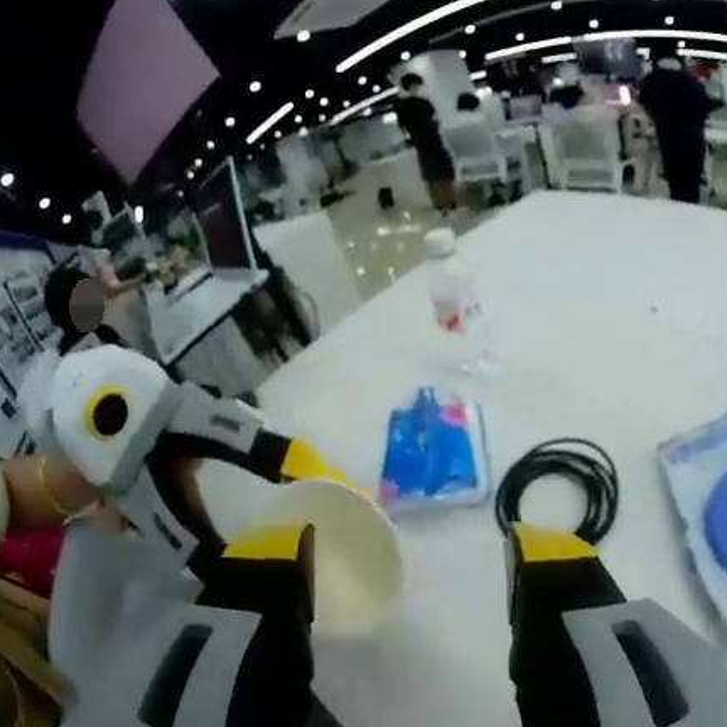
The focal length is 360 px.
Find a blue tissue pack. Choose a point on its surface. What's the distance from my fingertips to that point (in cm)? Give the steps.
Where the fingertips would meet: pixel (437, 518), depth ≈ 12.8 cm
Blue tissue pack: pixel (436, 468), depth ≈ 31.7 cm
Ahead = object depth − fingertip depth = 31.7 − 12.8 = 18.9 cm
Right of the fingertips ≈ 1.5 cm
Down from the fingertips ≈ 3.1 cm
Total distance = √(ahead² + right² + down²) = √(18.9² + 1.5² + 3.1²) = 19.2 cm
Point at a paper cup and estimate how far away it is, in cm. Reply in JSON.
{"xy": [356, 549], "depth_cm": 13.3}
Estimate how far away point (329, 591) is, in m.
0.128
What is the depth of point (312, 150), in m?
4.380
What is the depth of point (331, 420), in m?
0.462
